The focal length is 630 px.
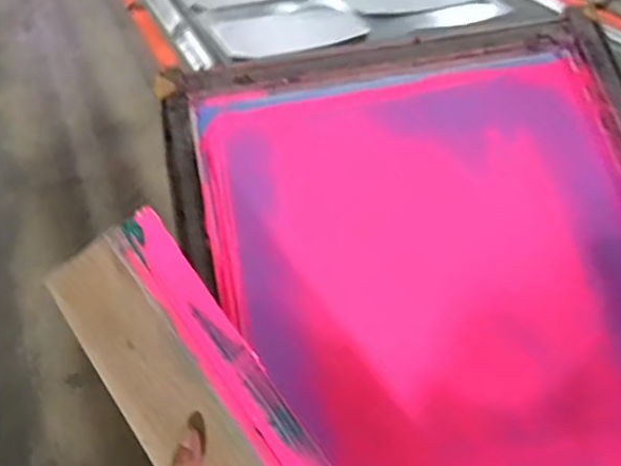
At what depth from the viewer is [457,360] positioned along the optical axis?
0.66 m

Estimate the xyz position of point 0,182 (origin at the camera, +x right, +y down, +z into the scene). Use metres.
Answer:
(-1.269, -0.197, 2.522)

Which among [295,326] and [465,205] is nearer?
[295,326]

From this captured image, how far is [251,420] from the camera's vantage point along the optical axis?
1.605ft

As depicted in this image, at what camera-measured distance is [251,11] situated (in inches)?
90.24

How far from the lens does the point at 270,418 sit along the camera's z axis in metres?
0.49

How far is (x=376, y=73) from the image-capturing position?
0.82 m

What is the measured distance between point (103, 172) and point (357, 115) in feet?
6.87

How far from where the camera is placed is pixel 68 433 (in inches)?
65.04

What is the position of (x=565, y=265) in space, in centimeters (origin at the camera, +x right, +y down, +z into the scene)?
(27.4, 4.0, 71.1)

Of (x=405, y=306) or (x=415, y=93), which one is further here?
(x=415, y=93)

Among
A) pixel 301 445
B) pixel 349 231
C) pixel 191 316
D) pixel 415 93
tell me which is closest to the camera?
pixel 301 445

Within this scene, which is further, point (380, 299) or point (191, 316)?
point (380, 299)

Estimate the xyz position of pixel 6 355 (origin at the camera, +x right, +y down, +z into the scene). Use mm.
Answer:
(-967, 389, 1877)

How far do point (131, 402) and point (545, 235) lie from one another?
0.49m

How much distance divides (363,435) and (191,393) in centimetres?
20.1

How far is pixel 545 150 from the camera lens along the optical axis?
79.7cm

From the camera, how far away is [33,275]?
2.19 metres

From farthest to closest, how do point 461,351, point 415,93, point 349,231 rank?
point 415,93
point 349,231
point 461,351

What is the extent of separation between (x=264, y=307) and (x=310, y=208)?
135 millimetres

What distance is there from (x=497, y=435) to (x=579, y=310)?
16.3cm

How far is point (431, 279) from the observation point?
70.4 cm

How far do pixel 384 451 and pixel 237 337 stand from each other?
207 millimetres
